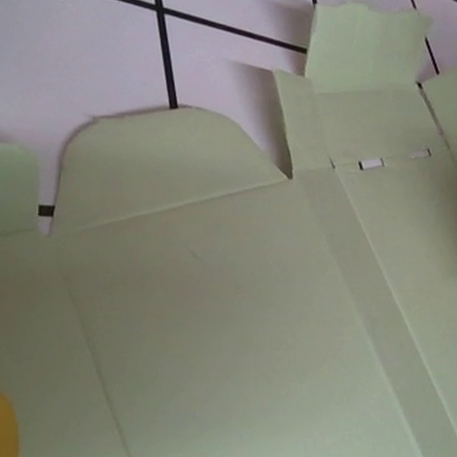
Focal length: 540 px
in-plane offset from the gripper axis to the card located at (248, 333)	0.011 meters left; 0.050 meters down
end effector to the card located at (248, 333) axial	0.090 meters
